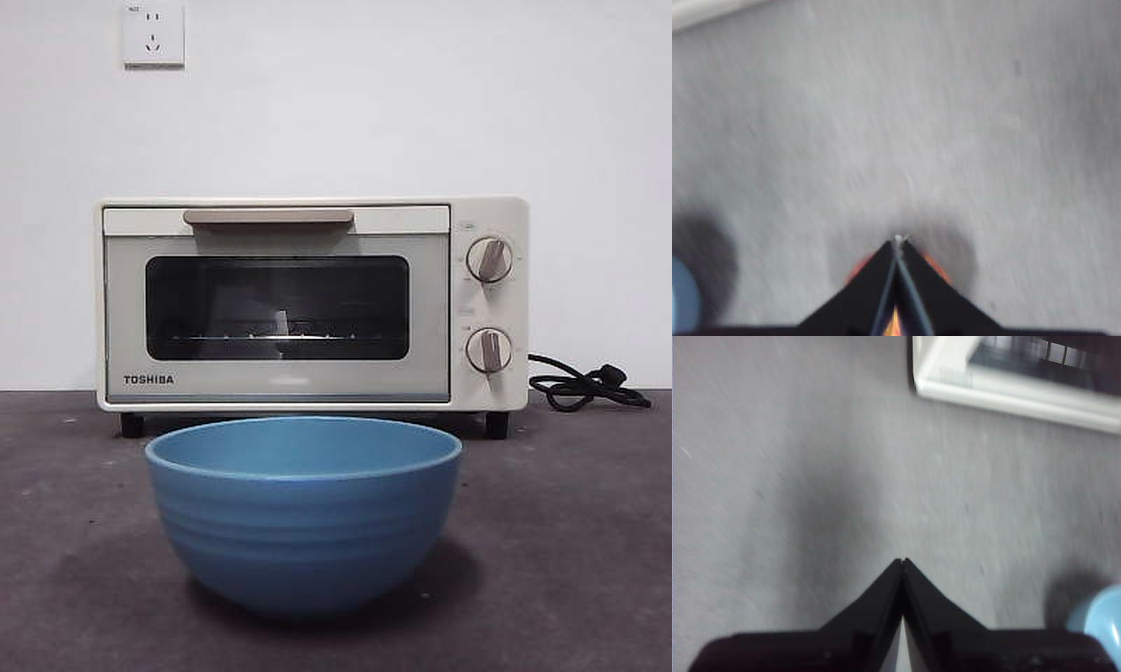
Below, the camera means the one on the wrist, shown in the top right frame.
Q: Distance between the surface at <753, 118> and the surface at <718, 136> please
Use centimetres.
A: 4.3 centimetres
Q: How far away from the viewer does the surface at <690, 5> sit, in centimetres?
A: 39.7 centimetres
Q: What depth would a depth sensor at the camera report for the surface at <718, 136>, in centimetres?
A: 40.2 centimetres
